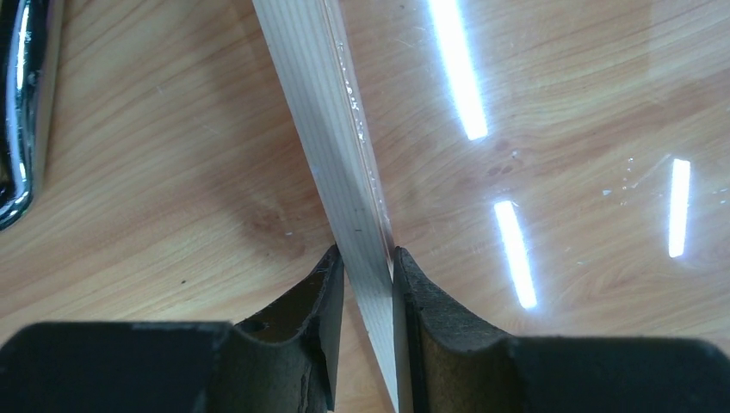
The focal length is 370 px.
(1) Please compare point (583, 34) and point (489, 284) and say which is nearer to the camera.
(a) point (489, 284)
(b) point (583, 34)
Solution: b
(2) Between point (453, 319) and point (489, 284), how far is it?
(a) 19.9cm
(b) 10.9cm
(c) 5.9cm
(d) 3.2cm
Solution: b
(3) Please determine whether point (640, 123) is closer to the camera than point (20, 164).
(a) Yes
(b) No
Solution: b
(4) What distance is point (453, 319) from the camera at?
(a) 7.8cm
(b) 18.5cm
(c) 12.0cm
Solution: a
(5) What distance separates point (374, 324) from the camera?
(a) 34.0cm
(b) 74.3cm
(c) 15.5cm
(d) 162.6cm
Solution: c
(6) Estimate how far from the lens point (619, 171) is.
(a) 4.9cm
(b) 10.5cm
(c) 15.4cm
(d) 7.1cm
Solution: c
